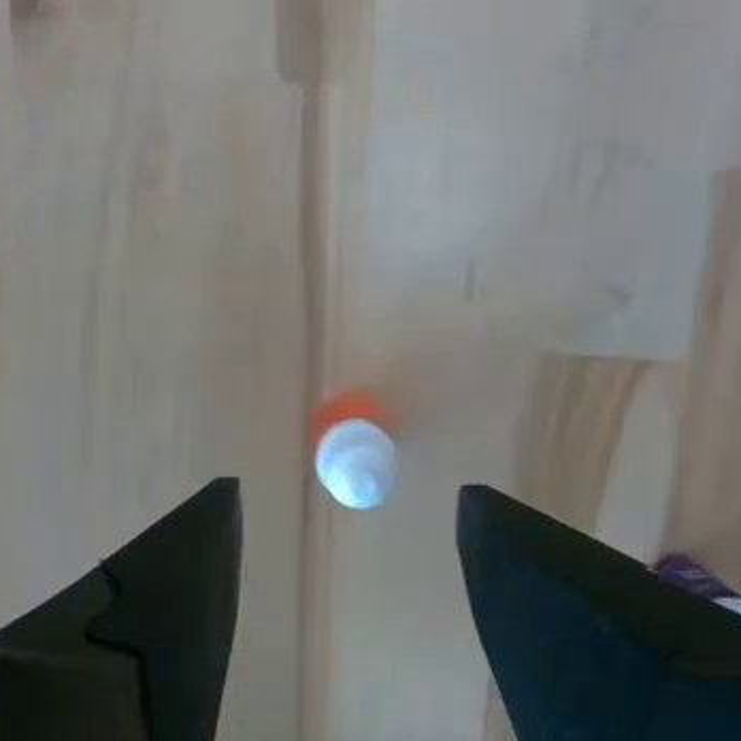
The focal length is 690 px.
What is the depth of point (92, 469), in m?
0.189
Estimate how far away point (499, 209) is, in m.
0.174
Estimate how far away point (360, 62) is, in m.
0.168
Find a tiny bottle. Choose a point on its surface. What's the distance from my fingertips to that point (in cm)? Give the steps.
Where the fingertips would meet: pixel (353, 512), depth ≈ 11.0 cm
Tiny bottle: pixel (356, 448), depth ≈ 15.3 cm
Forward = object depth - fingertip depth = 15.3 - 11.0 = 4.3 cm
Right of the fingertips ≈ 0.5 cm
Down from the fingertips ≈ -0.7 cm
Straight-line distance = sqrt(forward^2 + right^2 + down^2) = sqrt(4.3^2 + 0.5^2 + (-0.7)^2) = 4.4 cm
